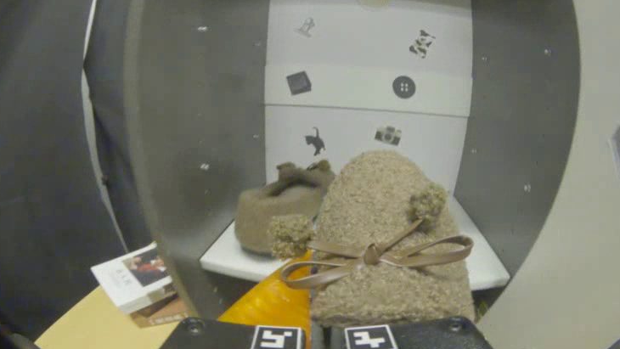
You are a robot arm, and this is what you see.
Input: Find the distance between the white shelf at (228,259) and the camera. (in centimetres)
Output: The white shelf at (228,259) sits about 28.6 centimetres away.
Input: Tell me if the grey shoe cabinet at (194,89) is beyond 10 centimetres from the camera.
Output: yes
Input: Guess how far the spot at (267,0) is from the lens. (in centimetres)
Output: It's roughly 38.1 centimetres from the lens.
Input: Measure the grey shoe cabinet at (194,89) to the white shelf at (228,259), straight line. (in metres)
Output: About 0.210 metres apart.
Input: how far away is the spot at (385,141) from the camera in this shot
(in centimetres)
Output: Around 45.0 centimetres.
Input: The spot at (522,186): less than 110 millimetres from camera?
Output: no
